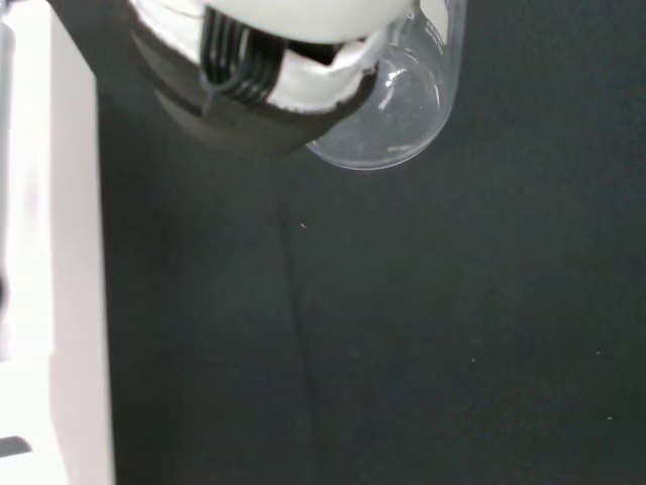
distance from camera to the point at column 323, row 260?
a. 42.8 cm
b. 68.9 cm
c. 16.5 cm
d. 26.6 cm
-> d
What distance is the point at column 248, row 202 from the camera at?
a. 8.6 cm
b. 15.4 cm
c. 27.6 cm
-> c
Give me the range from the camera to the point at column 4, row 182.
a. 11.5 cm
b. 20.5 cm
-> b
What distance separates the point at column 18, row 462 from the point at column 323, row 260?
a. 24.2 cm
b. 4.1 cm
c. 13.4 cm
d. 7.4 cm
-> c
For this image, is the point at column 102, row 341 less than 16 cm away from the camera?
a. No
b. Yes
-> a
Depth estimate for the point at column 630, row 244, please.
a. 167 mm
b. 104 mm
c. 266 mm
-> c
